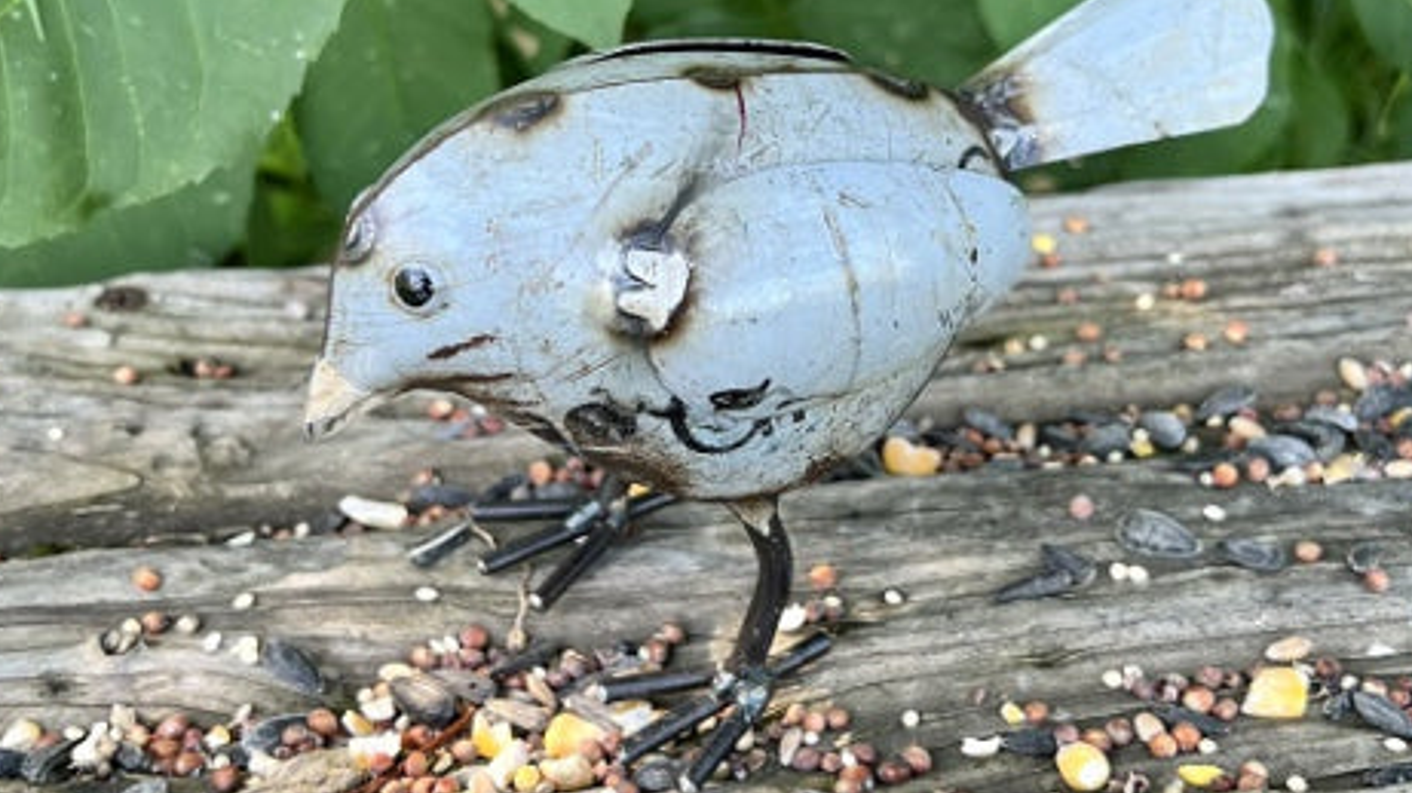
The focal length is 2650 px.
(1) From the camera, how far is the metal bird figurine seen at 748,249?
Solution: 38.4 centimeters.
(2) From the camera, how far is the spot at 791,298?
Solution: 38.3 centimeters.
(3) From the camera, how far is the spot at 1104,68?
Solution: 44.4 centimeters.
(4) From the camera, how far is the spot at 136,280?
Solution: 51.8 centimeters.
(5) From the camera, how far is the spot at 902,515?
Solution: 47.5 centimeters.
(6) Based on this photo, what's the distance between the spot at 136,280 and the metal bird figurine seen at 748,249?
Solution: 18.1 centimeters.
